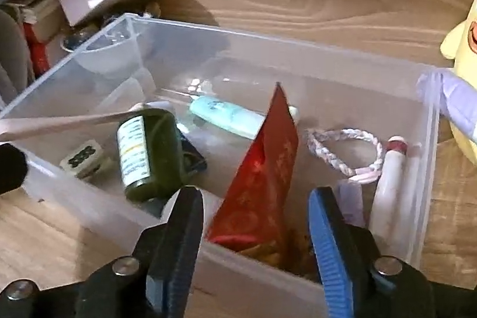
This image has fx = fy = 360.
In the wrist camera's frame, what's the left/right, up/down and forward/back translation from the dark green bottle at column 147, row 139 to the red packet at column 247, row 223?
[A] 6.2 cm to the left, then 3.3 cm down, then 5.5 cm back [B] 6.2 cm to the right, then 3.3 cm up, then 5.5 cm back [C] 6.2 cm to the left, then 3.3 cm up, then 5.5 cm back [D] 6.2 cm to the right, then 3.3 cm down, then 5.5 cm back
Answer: D
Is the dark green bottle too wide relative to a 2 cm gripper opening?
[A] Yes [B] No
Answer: A
